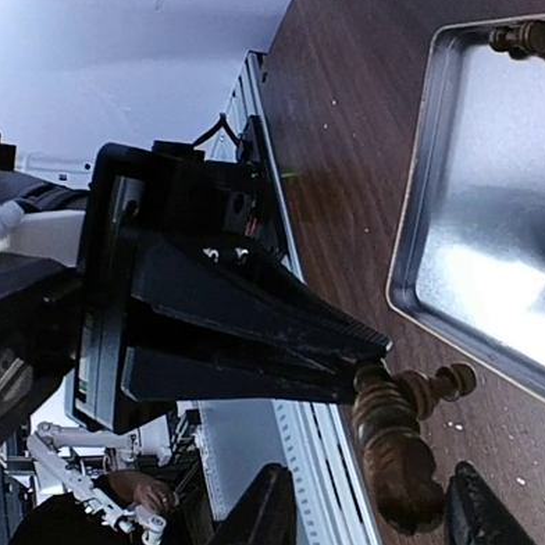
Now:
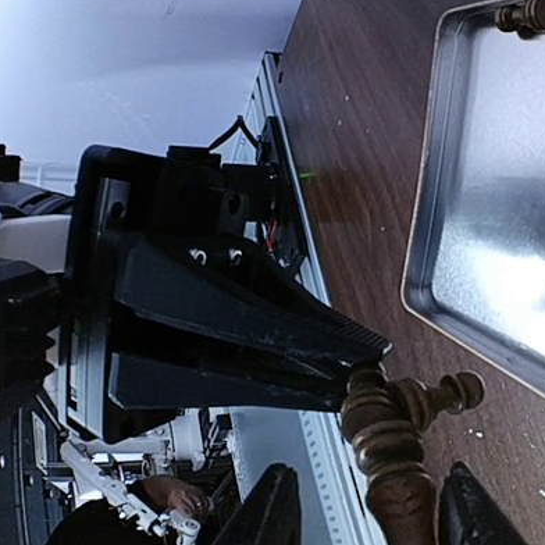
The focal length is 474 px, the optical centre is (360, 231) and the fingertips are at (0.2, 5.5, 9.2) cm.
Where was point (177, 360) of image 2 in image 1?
[192, 355]
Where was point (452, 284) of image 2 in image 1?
[435, 285]
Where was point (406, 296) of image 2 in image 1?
[391, 296]
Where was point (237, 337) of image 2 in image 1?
[252, 333]
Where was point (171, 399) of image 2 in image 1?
[184, 392]
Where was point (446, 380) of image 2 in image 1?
[443, 371]
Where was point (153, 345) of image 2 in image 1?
[167, 340]
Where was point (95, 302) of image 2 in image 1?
[109, 297]
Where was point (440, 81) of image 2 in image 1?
[431, 93]
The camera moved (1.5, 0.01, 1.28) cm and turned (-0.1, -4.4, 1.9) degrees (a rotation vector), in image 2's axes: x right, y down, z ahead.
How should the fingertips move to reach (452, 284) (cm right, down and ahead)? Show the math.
Match in image 1: (435, 285)
Lens distortion: small
With the camera's turn undone = (435, 285) rotated by (0.1, 4.4, -1.9) degrees = (475, 282)
Parallax in x = 475 - 452 = 23 px
Pixels from centre = 475 - 360 = 115 px
Depth = (focal length * move right - pixels from centre * move ahead) / parallax = (474 * 1.5 - 115 * 1.28) / 23 = (711 - 147.2) / 23 = 563.8 / 23 = 24.5 cm
Right of the camera = (x - centre x) * depth / focal length = (452 - 360) * 24.5 / 474 = 4.8 cm
Down from the camera = (y - centre y) * depth / focal length = (284 - 231) * 24.5 / 474 = 2.7 cm
Offset = (right, down, depth) - fingertips = (4.8, 2.7, 24.5) - (0.2, 5.5, 9.2) = (4.6, -2.8, 15.3) cm
Would closing now pinch that exact spot? no
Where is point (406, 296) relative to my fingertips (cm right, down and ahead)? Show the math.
Match in image 1: (391, 296)
Lens distortion: small
With the camera's turn undone = (391, 296) rotated by (0.1, 4.4, -1.9) degrees = (430, 294)
Parallax in x = 430 - 406 = 24 px
Pixels from centre = 430 - 360 = 70 px
Depth = (focal length * move right - pixels from centre * move ahead) / parallax = (474 * 1.5 - 70 * 1.28) / 24 = (711 - 89.6) / 24 = 621.4 / 24 = 25.9 cm
Right of the camera = (x - centre x) * depth / focal length = (406 - 360) * 25.9 / 474 = 2.5 cm
Down from the camera = (y - centre y) * depth / focal length = (296 - 231) * 25.9 / 474 = 3.6 cm
Offset = (right, down, depth) - fingertips = (2.5, 3.6, 25.9) - (0.2, 5.5, 9.2) = (2.3, -1.9, 16.7) cm
Would closing now pinch that exact spot? no
